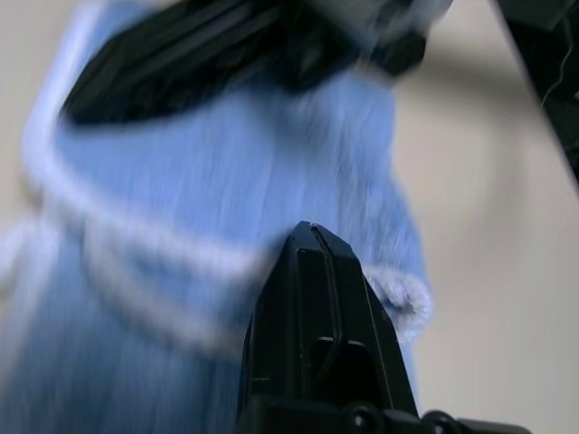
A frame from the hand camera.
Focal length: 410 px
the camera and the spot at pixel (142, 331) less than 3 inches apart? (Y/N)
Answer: N
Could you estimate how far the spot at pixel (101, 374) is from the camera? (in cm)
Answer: 11.0 centimetres
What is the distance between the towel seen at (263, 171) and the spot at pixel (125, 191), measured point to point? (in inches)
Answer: 2.0 inches
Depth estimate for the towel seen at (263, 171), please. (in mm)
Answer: 159 millimetres
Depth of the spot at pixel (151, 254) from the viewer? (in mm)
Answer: 127 millimetres
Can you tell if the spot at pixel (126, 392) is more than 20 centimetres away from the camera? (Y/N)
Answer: N
